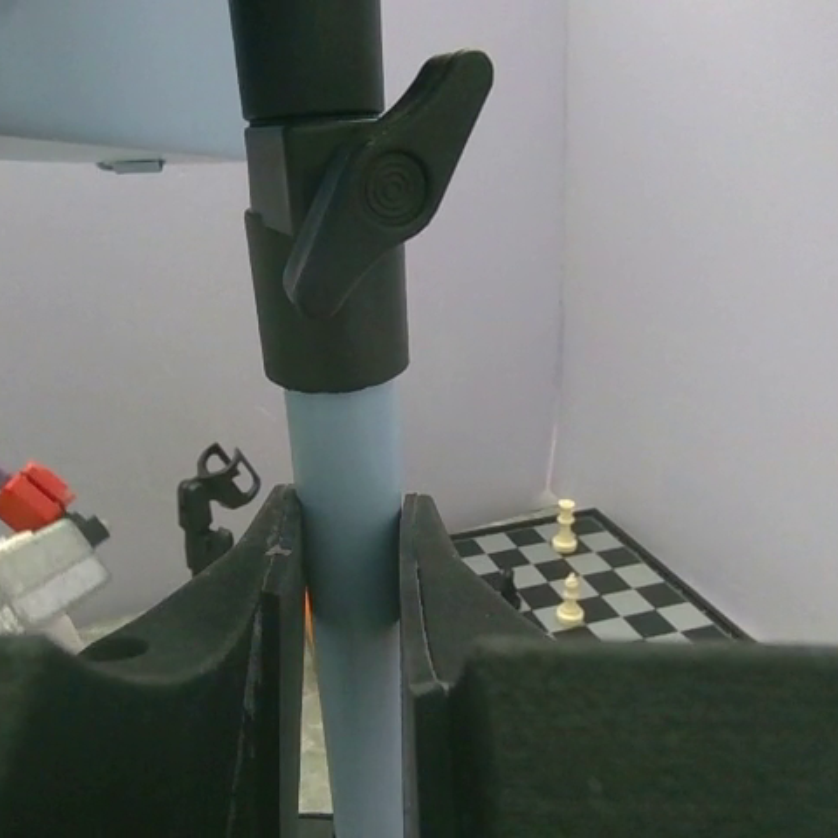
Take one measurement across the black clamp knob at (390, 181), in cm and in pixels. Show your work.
Real size: about 1.4 cm
Opposite edges: (351, 143), (430, 219)
Size in pixels = sqrt((430 - 351)^2 + (219 - 143)^2) = 110 px
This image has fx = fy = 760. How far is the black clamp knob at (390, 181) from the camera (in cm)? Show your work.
Distance from the camera = focal length * real size / size in pixels = 760 * 1.4 / 110 = 9.7 cm
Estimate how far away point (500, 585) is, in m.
0.708
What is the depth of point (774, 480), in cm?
64.8
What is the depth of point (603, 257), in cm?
81.2
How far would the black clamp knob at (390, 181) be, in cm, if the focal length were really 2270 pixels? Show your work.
Distance from the camera = focal length * real size / size in pixels = 2270 * 1.4 / 110 = 28.9 cm
